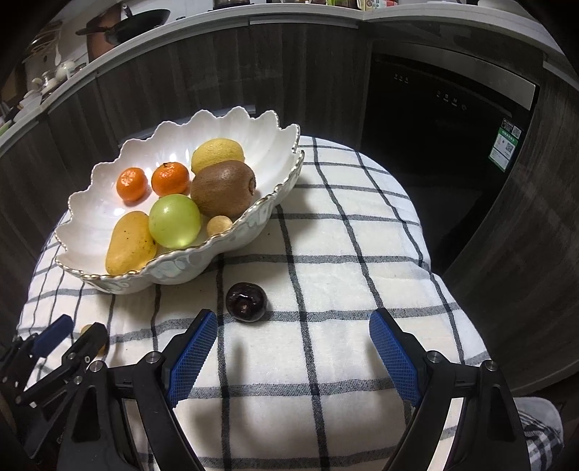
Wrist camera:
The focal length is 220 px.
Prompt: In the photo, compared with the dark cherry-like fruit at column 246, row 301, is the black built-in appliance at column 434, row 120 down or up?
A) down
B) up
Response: B

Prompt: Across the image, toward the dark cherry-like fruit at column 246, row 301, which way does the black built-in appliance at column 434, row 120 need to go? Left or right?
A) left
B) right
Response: A

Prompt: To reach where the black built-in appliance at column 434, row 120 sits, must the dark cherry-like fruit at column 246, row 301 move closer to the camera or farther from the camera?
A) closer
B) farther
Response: B

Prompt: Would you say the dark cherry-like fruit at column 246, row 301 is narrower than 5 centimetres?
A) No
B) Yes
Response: B

